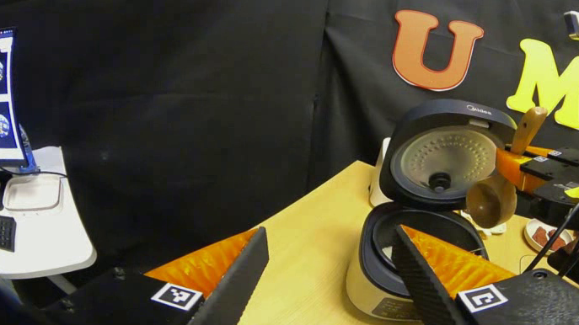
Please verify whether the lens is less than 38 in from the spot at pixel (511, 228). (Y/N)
Y
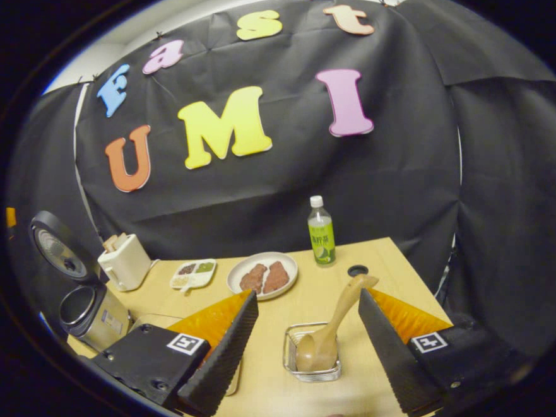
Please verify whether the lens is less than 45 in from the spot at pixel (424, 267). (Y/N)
Y
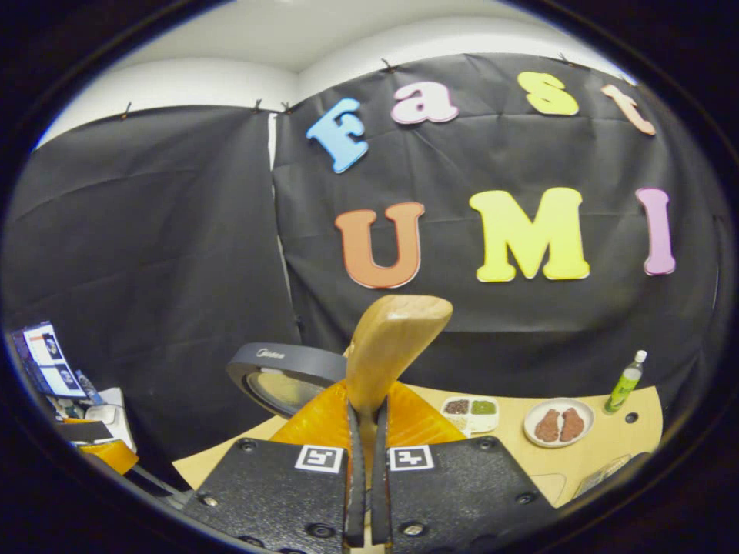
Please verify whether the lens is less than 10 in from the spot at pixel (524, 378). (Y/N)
N
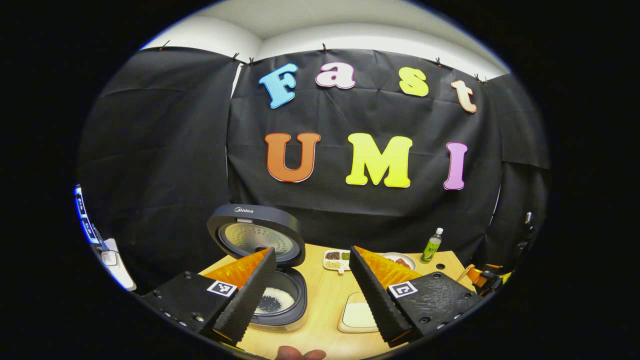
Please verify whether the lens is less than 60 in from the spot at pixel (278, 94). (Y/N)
Y
